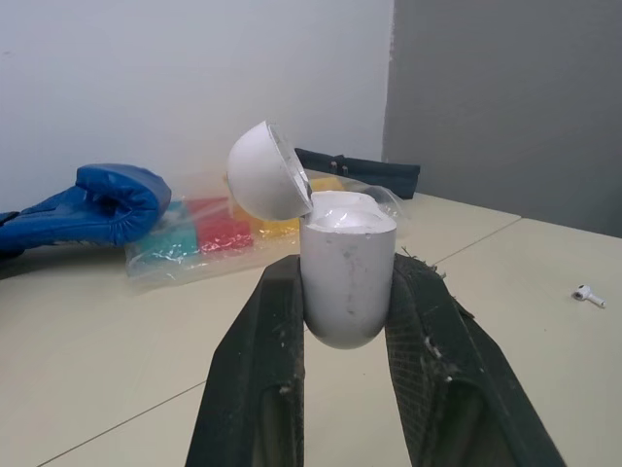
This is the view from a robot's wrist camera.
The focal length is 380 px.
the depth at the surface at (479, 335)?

roughly 6.5 centimetres

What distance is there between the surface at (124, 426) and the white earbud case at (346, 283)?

roughly 22.3 centimetres

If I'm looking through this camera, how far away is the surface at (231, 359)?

roughly 6.3 centimetres

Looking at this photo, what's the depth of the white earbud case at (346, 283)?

roughly 7.7 centimetres

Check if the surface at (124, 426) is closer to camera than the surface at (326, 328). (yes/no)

no

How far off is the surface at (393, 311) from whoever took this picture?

roughly 8.1 centimetres

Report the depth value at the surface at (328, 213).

roughly 8.0 centimetres

